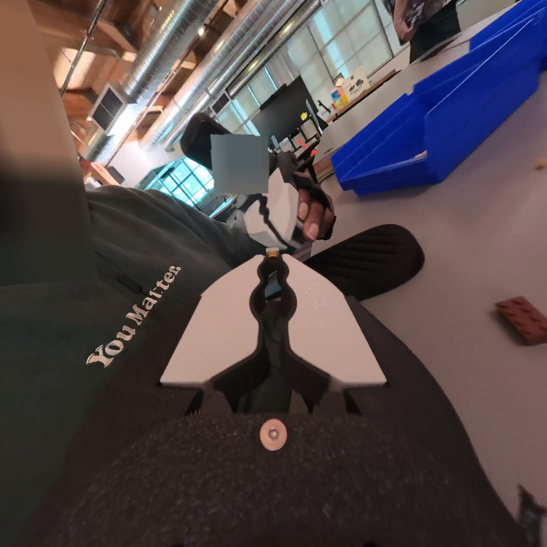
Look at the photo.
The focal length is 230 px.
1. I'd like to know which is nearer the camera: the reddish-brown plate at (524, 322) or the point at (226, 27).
The reddish-brown plate at (524, 322)
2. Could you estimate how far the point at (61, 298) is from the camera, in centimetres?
19.2 centimetres
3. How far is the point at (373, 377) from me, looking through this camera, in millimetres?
65 millimetres
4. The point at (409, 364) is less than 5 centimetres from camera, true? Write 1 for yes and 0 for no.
0
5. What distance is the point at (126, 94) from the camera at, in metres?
3.356 metres
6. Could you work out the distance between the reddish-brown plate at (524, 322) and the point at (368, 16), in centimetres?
763.1 centimetres
